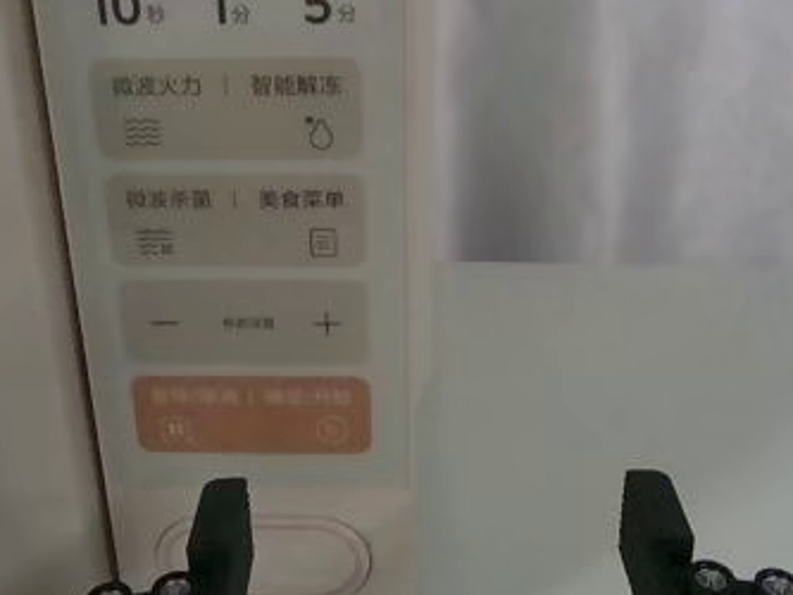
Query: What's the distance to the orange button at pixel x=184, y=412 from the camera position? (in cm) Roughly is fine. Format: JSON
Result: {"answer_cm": 23}
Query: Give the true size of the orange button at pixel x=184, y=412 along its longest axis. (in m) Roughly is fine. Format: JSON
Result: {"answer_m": 0.06}
